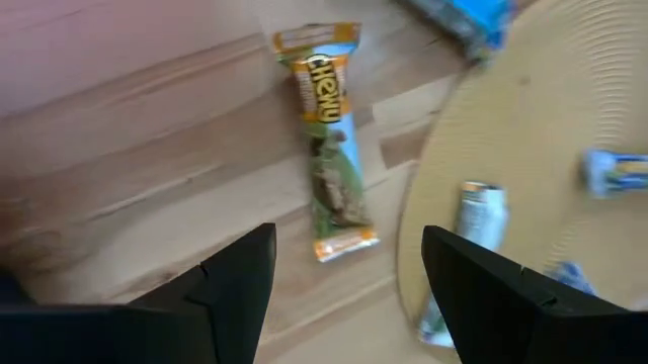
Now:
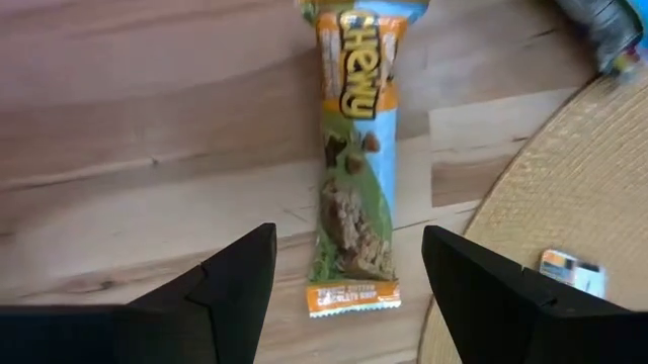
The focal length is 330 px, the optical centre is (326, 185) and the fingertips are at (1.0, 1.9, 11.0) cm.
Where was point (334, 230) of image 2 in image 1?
[325, 198]
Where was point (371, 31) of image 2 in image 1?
[328, 67]
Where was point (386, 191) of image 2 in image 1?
[355, 165]
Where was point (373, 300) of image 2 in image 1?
[359, 242]
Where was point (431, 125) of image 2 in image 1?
[374, 115]
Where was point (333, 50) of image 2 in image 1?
[306, 82]
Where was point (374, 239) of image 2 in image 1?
[353, 198]
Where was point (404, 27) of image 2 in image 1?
[347, 59]
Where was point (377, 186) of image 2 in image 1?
[348, 163]
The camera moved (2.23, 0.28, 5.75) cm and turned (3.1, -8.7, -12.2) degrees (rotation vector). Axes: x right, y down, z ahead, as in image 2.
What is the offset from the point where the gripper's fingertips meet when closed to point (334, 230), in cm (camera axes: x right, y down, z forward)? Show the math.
Match in image 1: (325, 198)
Lens distortion: small
With the camera's turn undone = (325, 198) rotated by (-3.1, 8.7, 12.2) degrees = (370, 221)
Disparity in x = 370 − 334 = 36 px
Pixels from centre = 370 − 326 = 44 px
Depth = (focal length × move right − pixels from centre × move ahead) ÷ disparity = (330 × 2.23 − 44 × 5.75) ÷ 36 = (735.9 − 253) ÷ 36 = 482.9 ÷ 36 = 13.4 cm
Right of the camera = (x − centre x) × depth ÷ focal length = (334 − 326) × 13.4 ÷ 330 = 0.3 cm
Down from the camera = (y − centre y) × depth ÷ focal length = (230 − 185) × 13.4 ÷ 330 = 1.8 cm
From the fingertips = (right, down, depth) − fingertips = (0.3, 1.8, 13.4) − (1.0, 1.9, 11.0) = (-0.7, -0.1, 2.4) cm
Would the fingertips close on that exact spot? no
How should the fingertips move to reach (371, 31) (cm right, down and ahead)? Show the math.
Match in image 1: (328, 67)
Lens distortion: small
With the camera's turn undone = (328, 67) rotated by (-3.1, 8.7, 12.2) degrees = (401, 93)
Disparity in y = 93 − 31 = 62 px
Pixels from centre = 93 − 185 = -92 px
Depth = (focal length × move down − pixels from centre × move ahead) ÷ disparity = (330 × 0.28 − (-92) × 5.75) ÷ 62 = (92.4 − (-529)) ÷ 62 = 621.4 ÷ 62 = 10.0 cm
Right of the camera = (x − centre x) × depth ÷ focal length = (371 − 326) × 10.0 ÷ 330 = 1.4 cm
Down from the camera = (y − centre y) × depth ÷ focal length = (31 − 185) × 10.0 ÷ 330 = -4.7 cm
From the fingertips = (right, down, depth) − fingertips = (1.4, -4.7, 10.0) − (1.0, 1.9, 11.0) = (0.4, -6.6, -1.0) cm
Would the fingertips close on that exact spot? no
